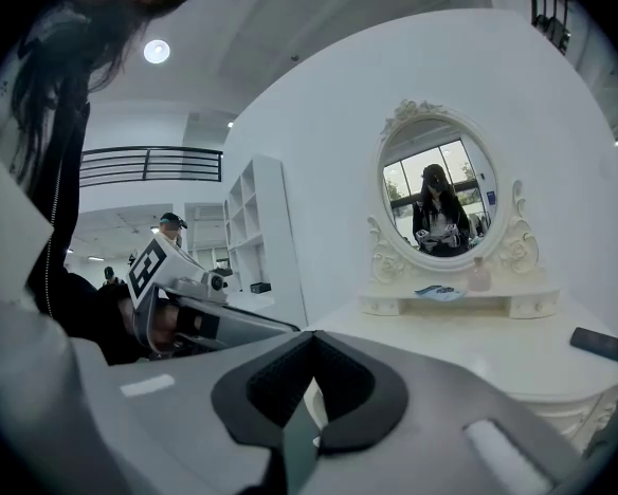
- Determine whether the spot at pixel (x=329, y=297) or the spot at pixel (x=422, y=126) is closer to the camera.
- The spot at pixel (x=422, y=126) is nearer the lens.
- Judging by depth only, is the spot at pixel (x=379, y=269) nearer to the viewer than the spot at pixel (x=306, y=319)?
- Yes
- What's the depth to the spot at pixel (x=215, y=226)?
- The camera is 161.5 inches from the spot at pixel (x=215, y=226).
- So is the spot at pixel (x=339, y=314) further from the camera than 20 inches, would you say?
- Yes
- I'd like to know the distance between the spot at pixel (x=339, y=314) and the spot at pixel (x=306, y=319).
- That's roughly 23.7 inches.
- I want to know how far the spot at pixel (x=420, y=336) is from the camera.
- 14.7 inches.
